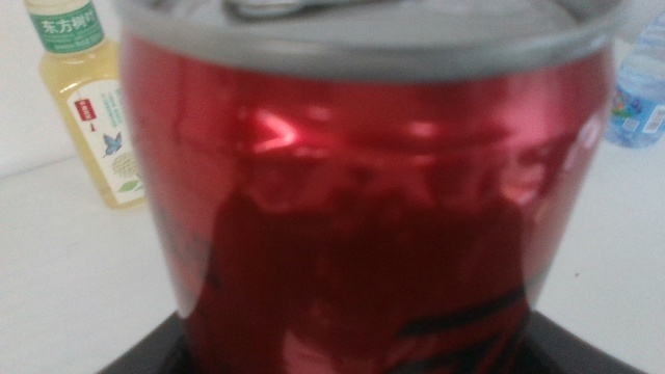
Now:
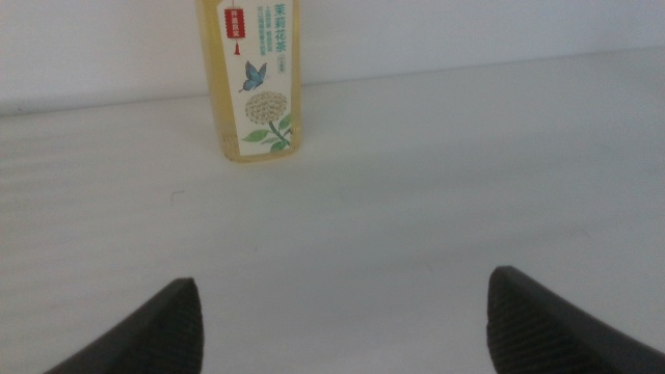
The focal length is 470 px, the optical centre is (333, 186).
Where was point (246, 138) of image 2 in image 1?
[120, 190]
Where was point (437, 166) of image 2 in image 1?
hidden
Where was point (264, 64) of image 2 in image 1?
[118, 133]
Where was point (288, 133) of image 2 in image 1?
hidden
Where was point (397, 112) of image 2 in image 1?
hidden
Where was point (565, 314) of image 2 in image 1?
on the gripper
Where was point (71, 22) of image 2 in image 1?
out of view
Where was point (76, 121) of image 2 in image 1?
out of view
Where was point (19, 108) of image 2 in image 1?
out of view
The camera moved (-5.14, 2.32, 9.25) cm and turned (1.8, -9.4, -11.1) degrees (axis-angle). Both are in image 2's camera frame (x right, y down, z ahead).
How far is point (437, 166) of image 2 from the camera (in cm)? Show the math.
In image 1: hidden, so can't triangulate
Depth by eye ≈ 39.0 cm
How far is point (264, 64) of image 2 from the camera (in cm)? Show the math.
In image 1: (118, 133)
Lens distortion: small
Without the rotation = (118, 133) rotated by (-1.8, 9.4, 11.1) degrees = (217, 120)
Shift in y = 120 − 64 = 56 px
Pixels from centre = 120 − 186 = -66 px
Depth = (focal length × move down − pixels from centre × move ahead) ÷ shift = (470 × 2.32 − (-66) × 9.25) ÷ 56 = (1090.4 − (-610.5)) ÷ 56 = 1700.9 ÷ 56 = 30.4 cm
